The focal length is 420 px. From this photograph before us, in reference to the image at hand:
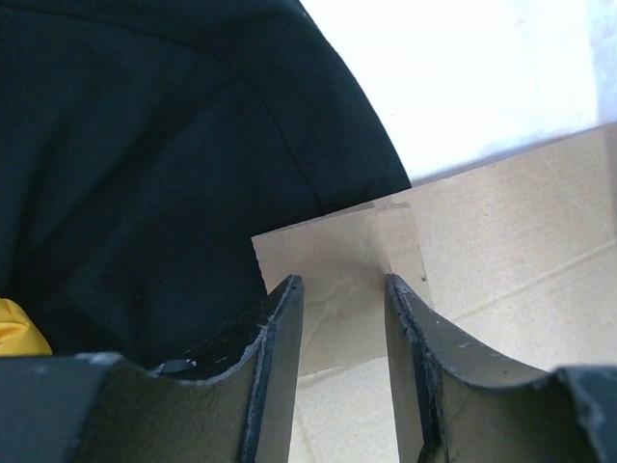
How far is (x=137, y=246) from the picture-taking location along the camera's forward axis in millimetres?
130

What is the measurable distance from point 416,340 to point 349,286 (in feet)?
0.23

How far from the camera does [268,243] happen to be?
14.6 centimetres

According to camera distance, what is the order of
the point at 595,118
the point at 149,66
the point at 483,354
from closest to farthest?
the point at 483,354 → the point at 149,66 → the point at 595,118

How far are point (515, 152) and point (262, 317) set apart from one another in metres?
0.14

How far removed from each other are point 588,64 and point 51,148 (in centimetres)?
21.4

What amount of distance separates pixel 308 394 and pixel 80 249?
0.323ft

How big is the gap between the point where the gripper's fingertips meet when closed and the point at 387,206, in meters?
0.03

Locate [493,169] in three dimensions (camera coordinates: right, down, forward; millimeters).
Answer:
(80, -27, 174)

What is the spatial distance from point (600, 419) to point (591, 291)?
0.21 metres

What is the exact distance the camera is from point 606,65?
0.18 m

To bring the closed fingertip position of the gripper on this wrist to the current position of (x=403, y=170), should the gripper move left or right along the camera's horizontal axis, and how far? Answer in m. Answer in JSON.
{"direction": "right", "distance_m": 0.024}

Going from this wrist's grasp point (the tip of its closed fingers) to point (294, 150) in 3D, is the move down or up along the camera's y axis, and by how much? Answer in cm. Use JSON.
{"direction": "up", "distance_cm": 4.6}

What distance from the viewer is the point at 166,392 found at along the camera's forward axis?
1.66 inches

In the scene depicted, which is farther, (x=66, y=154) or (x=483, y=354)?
(x=66, y=154)

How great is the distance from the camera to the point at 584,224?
0.628ft

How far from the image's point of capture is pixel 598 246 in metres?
0.20

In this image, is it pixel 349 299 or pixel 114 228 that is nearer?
pixel 114 228

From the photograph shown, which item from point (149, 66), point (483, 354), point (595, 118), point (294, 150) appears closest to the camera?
point (483, 354)

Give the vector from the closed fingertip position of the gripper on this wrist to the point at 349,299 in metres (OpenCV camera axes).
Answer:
(0.003, 0.007, 0.011)

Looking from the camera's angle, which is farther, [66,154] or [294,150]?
[294,150]

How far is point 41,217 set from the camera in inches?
4.82

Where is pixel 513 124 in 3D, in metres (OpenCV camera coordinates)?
(0.089, -0.046, 0.173)

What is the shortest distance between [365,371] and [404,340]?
0.270 ft

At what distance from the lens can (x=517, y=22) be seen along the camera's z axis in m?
0.17

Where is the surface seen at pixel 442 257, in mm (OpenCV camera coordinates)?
(58, 11, 173)

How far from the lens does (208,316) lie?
0.472 ft
